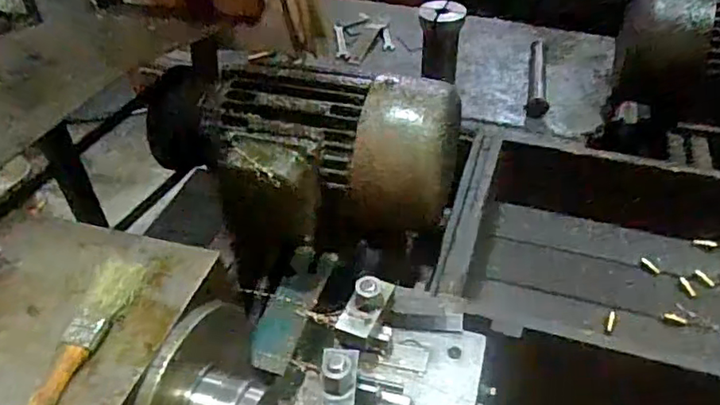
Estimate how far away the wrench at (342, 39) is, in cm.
98.2
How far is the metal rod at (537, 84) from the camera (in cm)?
85.1
